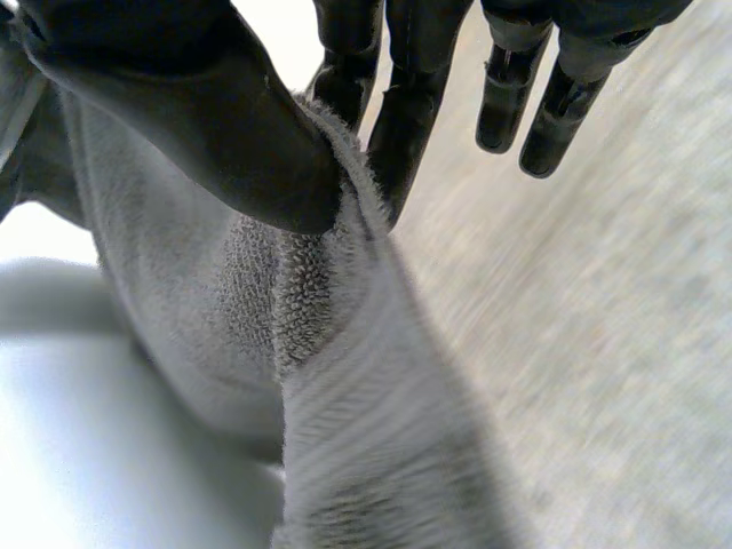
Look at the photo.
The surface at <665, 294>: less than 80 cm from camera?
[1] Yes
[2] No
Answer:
[1] Yes
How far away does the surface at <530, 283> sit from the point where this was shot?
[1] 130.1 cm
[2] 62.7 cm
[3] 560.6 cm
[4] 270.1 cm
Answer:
[2] 62.7 cm
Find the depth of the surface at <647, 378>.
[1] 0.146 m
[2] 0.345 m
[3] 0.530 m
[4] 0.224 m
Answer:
[3] 0.530 m
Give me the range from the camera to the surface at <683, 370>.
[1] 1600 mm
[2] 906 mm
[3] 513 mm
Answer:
[3] 513 mm
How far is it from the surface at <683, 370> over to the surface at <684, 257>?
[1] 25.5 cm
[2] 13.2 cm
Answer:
[2] 13.2 cm
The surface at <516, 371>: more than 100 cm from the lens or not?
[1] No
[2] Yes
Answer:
[1] No
